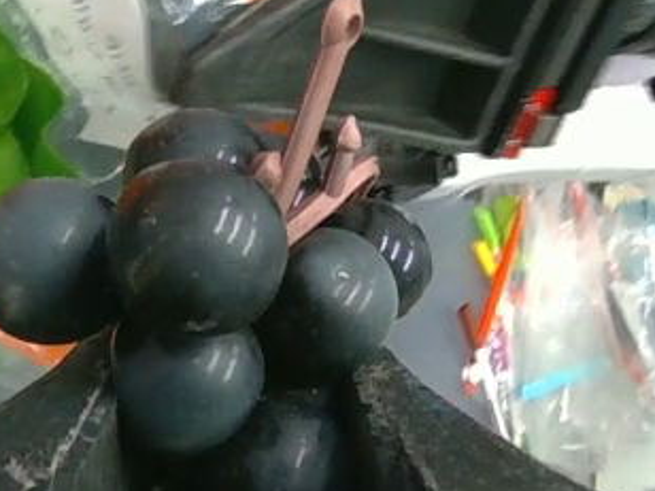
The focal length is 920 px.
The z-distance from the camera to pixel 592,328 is 104 cm.
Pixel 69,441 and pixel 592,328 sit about 101 cm from each other.
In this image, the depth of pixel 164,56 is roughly 19 cm.
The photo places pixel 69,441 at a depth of 9 cm.
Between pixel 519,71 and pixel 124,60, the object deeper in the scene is pixel 519,71.
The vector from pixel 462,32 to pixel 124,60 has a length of 8 cm.
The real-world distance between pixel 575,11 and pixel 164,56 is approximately 10 cm.
